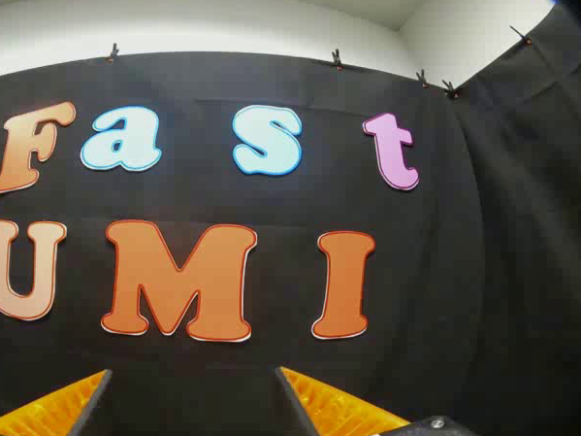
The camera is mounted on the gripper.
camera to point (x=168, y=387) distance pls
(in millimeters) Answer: 633 millimeters.
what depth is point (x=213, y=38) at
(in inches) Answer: 41.4 inches.
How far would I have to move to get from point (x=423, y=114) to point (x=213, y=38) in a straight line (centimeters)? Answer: 87.6 centimeters.
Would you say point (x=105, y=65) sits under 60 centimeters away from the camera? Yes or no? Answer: No.
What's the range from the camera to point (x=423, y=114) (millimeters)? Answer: 1138 millimeters.
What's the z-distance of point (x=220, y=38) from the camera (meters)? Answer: 1.060 meters.
